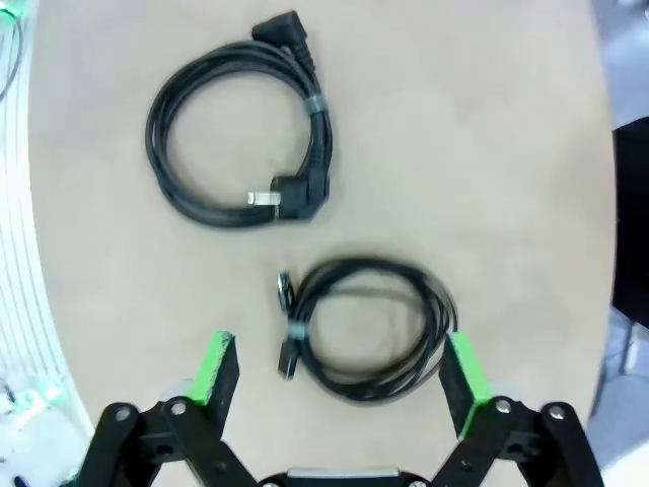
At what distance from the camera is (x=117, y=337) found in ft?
1.00

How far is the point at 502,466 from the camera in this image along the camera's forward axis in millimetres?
352

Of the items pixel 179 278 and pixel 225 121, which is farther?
pixel 179 278

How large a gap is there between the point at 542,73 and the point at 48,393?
798mm

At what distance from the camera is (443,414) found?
332 mm

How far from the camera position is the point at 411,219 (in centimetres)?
29.7

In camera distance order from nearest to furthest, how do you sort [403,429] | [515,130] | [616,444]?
[515,130] < [403,429] < [616,444]

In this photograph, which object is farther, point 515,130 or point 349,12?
point 515,130

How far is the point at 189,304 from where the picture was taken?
0.990ft

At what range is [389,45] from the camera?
269 millimetres

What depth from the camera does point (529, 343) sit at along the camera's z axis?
12.74 inches

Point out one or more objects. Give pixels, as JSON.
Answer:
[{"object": "small thin black coiled cable", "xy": [296, 329]}]

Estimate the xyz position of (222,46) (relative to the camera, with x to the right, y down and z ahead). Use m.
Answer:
(-0.086, -0.171, 0.263)

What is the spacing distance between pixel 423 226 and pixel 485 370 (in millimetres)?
159

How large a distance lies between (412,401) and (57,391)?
0.54 m

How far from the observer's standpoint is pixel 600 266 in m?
0.31

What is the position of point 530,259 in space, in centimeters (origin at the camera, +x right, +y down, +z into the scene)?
(19.2, 0.6, 30.8)

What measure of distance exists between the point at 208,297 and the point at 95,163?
15.9 cm
